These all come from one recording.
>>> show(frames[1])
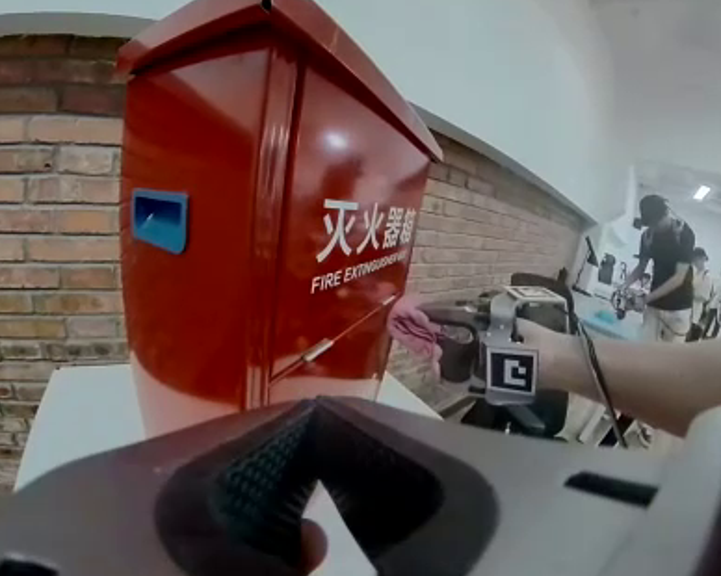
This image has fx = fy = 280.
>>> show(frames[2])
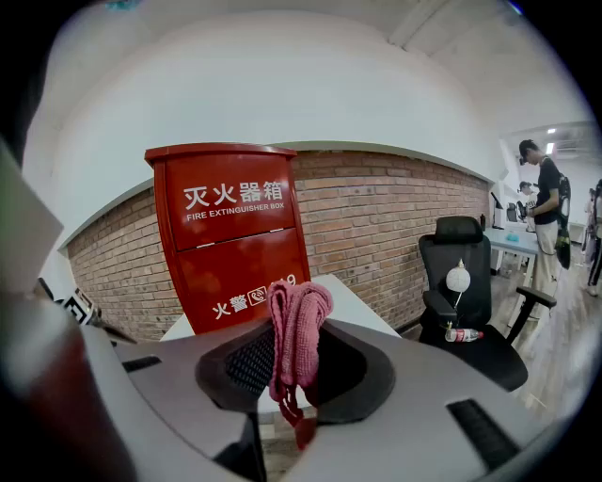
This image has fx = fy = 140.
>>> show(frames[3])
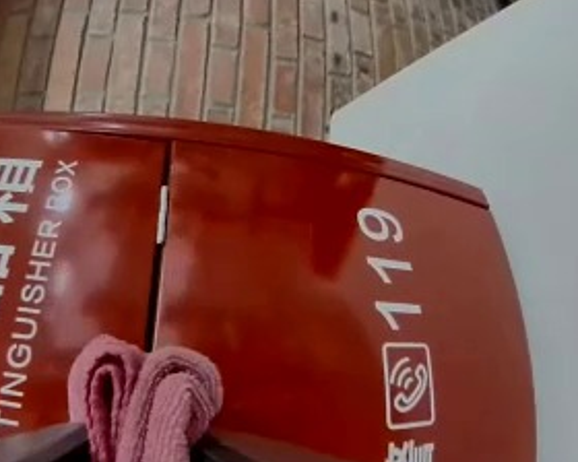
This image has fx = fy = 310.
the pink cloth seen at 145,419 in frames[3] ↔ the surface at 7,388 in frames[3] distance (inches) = 3.1
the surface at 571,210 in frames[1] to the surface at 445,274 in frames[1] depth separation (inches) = 35.3
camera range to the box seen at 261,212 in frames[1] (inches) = 4.8
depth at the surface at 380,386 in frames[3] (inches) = 6.5
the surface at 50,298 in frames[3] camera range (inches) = 4.3
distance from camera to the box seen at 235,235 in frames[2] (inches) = 11.6
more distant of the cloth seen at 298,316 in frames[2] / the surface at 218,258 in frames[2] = surface at 218,258 in frames[2]
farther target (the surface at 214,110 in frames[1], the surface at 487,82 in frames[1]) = surface at 487,82 in frames[1]
